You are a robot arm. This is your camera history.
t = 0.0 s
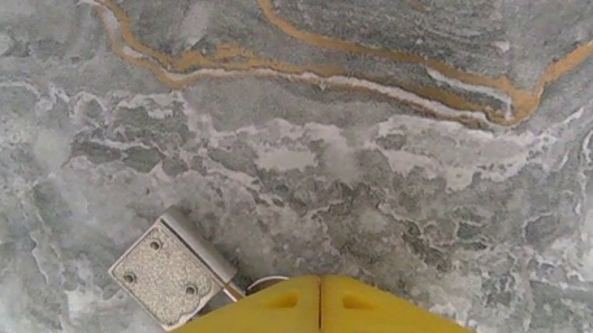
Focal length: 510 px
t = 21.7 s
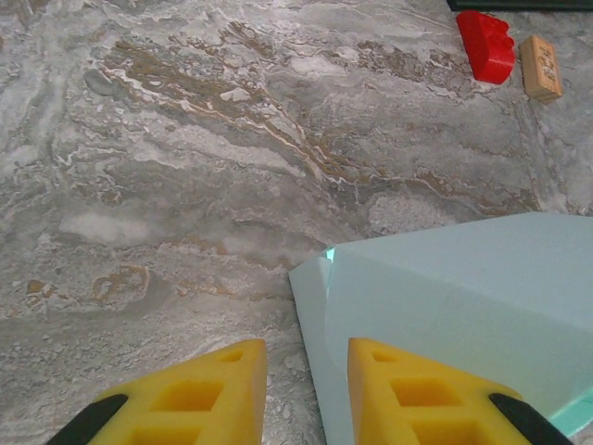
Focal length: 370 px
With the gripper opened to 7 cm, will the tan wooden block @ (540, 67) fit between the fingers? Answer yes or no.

Yes.

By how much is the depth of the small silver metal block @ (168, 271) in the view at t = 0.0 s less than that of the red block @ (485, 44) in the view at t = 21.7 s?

19.1 cm.

